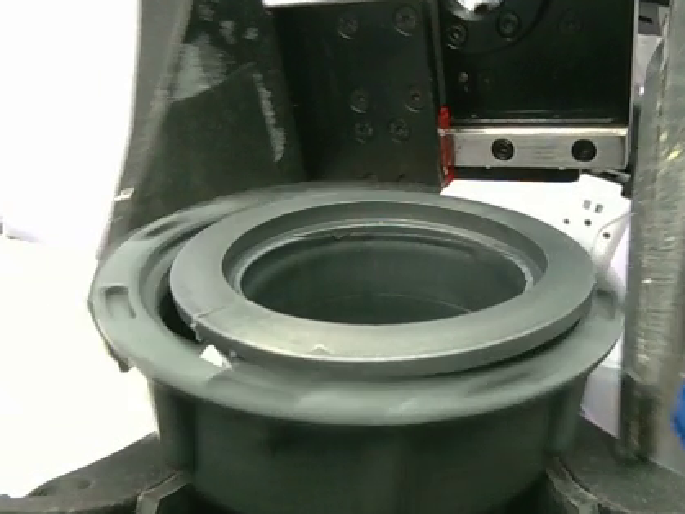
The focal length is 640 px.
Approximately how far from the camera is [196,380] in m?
0.072

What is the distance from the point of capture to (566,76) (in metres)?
0.148

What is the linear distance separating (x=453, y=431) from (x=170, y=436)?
0.118 ft

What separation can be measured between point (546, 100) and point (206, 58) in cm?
7.9

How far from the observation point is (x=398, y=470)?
70 millimetres

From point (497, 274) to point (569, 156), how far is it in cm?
5.9

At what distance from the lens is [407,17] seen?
5.68 inches

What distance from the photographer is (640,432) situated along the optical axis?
0.079 meters

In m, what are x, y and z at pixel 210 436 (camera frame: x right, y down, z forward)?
(-0.015, 0.021, 0.076)

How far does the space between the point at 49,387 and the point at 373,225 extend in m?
0.688

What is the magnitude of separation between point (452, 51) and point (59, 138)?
3.005 ft

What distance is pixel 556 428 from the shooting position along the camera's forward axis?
3.15 inches

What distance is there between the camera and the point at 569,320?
79 millimetres

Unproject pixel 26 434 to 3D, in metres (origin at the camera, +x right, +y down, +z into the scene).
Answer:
(-0.302, 0.172, 0.645)

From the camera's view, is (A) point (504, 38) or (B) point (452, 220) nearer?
(B) point (452, 220)

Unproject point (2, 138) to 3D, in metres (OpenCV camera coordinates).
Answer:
(-0.483, -0.168, 0.985)

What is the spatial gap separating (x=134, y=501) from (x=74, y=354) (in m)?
0.752

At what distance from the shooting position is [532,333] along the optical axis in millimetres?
74

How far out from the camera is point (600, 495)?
6.6 cm

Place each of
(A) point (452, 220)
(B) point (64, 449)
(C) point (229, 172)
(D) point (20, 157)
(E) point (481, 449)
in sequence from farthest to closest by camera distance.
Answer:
(D) point (20, 157)
(B) point (64, 449)
(C) point (229, 172)
(A) point (452, 220)
(E) point (481, 449)

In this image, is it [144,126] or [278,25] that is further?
[278,25]

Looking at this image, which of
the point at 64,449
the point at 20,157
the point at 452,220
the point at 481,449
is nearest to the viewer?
the point at 481,449

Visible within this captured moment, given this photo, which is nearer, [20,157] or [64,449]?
[64,449]
